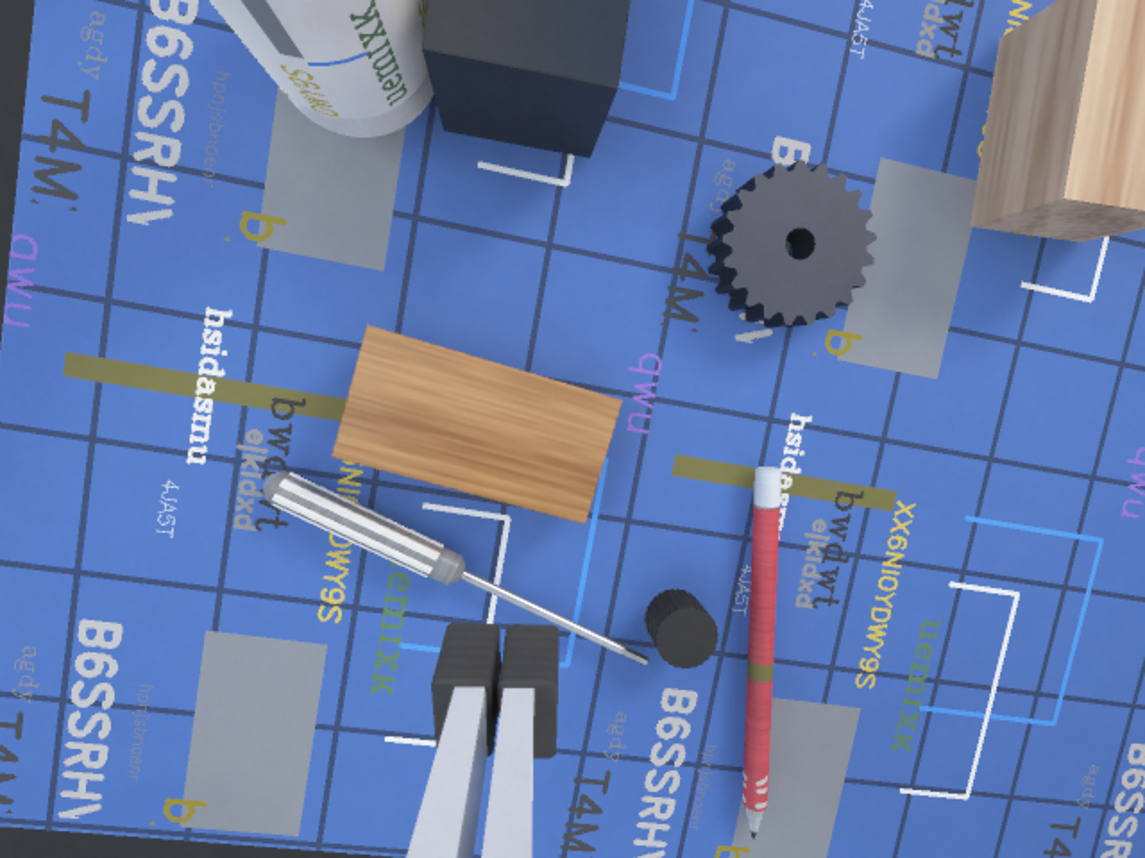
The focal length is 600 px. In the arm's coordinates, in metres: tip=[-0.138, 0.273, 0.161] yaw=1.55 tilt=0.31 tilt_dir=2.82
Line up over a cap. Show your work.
Cap: at (680, 628)
Going straight down, the gripper lands at: (505, 524)
Gap right in the image ≈ 0.060 m
Gap up in the image ≈ -0.032 m
Image right, in the arm's axes = (cos(yaw), sin(yaw)) = (cos(1.55), sin(1.55)) = (0.021, 1.000)
Image up, in the arm's axes = (-sin(yaw), cos(yaw)) = (-1.000, 0.021)
Move = gap right · image right + gap up · image up = 0.060 · (0.021, 1.000) + (-0.032) · (-1.000, 0.021) = (0.033, 0.059) m
Goal = tip + move = (-0.138, 0.273) + (0.033, 0.059) = (-0.105, 0.332) m
Distance to move = √(0.033² + 0.059²) = 0.068 m
Lined up before the move (within 0.02 m)? 0.068 ≥ 0.02, so no
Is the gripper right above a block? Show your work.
Block: at (474, 426)
Going straight down, the gripper lands at: (505, 524)
Gap right in the image ≈ -0.010 m
Gap up in the image ≈ 0.037 m
Image right, in the arm's axes = (cos(yaw), sin(yaw)) = (cos(1.55), sin(1.55)) = (0.021, 1.000)
Image up, in the arm's axes = (-sin(yaw), cos(yaw)) = (-1.000, 0.021)
Move = gap right · image right + gap up · image up = -0.010 · (0.021, 1.000) + 0.037 · (-1.000, 0.021) = (-0.037, -0.009) m
Goal = tip + move = (-0.138, 0.273) + (-0.037, -0.009) = (-0.175, 0.264) m
Distance to move = √((-0.037)² + (-0.009)²) = 0.038 m
Lined up (within 0.02 m)? 0.038 ≥ 0.02, so no
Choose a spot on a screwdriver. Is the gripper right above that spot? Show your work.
Screwdriver: at (403, 546)
Going straight down, the gripper lands at: (505, 524)
Gap right in the image ≈ -0.034 m
Gap up in the image ≈ -0.005 m
Image right, in the arm's axes = (cos(yaw), sin(yaw)) = (cos(1.55), sin(1.55)) = (0.021, 1.000)
Image up, in the arm's axes = (-sin(yaw), cos(yaw)) = (-1.000, 0.021)
Move = gap right · image right + gap up · image up = -0.034 · (0.021, 1.000) + (-0.005) · (-1.000, 0.021) = (0.004, -0.034) m
Goal = tip + move = (-0.138, 0.273) + (0.004, -0.034) = (-0.134, 0.239) m
Distance to move = √(0.004² + (-0.034)²) = 0.034 m
Lined up (within 0.02 m)? 0.034 ≥ 0.02, so no
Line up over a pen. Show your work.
Pen: at (761, 642)
Going straight down, the gripper lands at: (505, 524)
Gap right in the image ≈ 0.092 m
Gap up in the image ≈ -0.041 m
Image right, in the arm's axes = (cos(yaw), sin(yaw)) = (cos(1.55), sin(1.55)) = (0.021, 1.000)
Image up, in the arm's axes = (-sin(yaw), cos(yaw)) = (-1.000, 0.021)
Move = gap right · image right + gap up · image up = 0.092 · (0.021, 1.000) + (-0.041) · (-1.000, 0.021) = (0.043, 0.091) m
Goal = tip + move = (-0.138, 0.273) + (0.043, 0.091) = (-0.095, 0.364) m
Distance to move = √(0.043² + 0.091²) = 0.101 m
Lined up before the move (within 0.02 m)? 0.101 ≥ 0.02, so no
